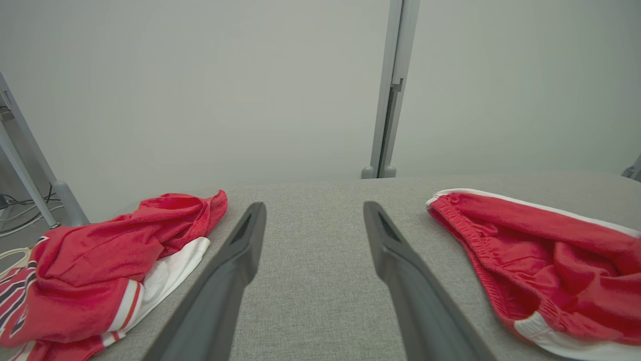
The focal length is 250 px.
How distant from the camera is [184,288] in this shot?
0.819ft

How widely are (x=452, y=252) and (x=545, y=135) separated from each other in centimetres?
82.2

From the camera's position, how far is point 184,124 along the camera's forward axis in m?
0.670

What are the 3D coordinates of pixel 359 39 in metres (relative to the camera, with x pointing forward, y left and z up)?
(0.609, -0.093, 0.383)

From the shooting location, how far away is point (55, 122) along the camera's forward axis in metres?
0.624

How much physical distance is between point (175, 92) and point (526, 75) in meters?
0.976

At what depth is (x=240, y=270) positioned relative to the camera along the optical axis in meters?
0.079

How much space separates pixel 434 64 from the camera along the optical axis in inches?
25.76

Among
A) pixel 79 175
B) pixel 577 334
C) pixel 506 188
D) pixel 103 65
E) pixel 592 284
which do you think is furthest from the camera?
pixel 79 175

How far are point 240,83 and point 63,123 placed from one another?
1.641 feet

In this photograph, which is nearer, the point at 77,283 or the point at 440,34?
the point at 77,283

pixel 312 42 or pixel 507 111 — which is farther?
pixel 507 111

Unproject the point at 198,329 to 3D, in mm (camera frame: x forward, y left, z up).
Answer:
(58, 30, -33)

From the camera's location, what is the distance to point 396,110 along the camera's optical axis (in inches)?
28.07

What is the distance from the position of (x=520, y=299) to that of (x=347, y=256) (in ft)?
0.552

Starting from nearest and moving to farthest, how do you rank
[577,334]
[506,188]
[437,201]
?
1. [577,334]
2. [437,201]
3. [506,188]

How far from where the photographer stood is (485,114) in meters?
0.740

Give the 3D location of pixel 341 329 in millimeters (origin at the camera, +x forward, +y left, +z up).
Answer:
(212, -17, -120)

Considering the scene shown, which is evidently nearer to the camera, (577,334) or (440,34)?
(577,334)

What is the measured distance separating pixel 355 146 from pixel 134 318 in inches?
26.12

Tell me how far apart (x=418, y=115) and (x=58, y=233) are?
783 millimetres

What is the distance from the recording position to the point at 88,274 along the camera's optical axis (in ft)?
0.625

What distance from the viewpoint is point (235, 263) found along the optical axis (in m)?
0.077
